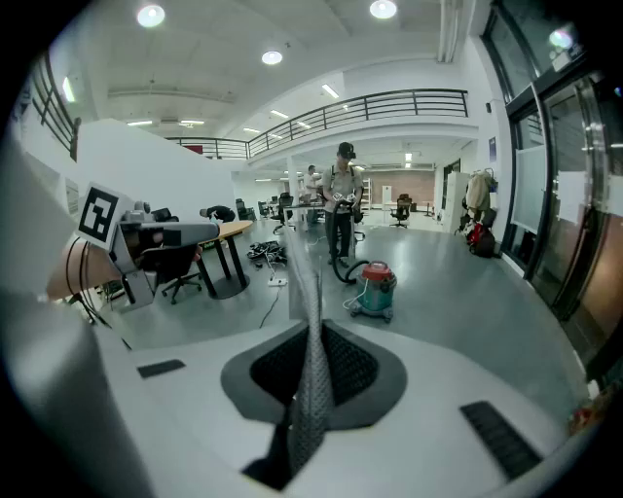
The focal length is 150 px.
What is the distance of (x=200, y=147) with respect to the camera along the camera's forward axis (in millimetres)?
4049

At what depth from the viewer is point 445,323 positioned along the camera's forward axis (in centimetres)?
93.2

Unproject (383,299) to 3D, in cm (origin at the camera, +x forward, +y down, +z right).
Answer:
(105.5, 41.1, 51.7)

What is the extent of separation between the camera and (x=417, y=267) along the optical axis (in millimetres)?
1778

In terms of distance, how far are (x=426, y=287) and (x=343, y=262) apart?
1123mm

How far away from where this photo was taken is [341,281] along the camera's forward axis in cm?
169.3

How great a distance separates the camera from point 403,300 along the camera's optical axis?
1.278 meters

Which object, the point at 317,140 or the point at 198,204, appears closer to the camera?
the point at 198,204

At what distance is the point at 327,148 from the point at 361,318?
15.368 feet

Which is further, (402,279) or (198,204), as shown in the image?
(198,204)

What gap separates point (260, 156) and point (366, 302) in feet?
21.036

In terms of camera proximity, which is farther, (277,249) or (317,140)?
(317,140)

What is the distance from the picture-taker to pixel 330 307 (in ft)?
4.324

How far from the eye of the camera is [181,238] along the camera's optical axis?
135 millimetres

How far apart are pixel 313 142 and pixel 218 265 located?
13.982ft

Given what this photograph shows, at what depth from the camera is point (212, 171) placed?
11.164 feet

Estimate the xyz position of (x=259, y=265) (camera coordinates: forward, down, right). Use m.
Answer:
(2.212, 0.290, -0.904)

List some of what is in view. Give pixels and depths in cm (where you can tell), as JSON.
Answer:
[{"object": "vacuum cleaner", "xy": [376, 289], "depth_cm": 103.6}, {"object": "dust bag", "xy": [314, 385]}, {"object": "person", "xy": [342, 182]}]
